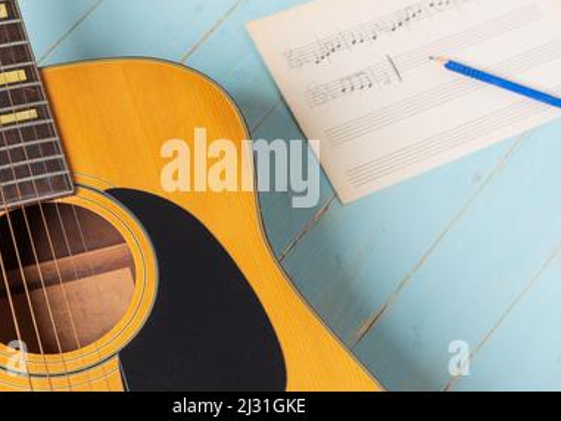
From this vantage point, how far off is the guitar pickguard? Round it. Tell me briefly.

It's roughly 66 centimetres from the lens.

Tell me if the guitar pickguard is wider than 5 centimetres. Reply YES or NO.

YES

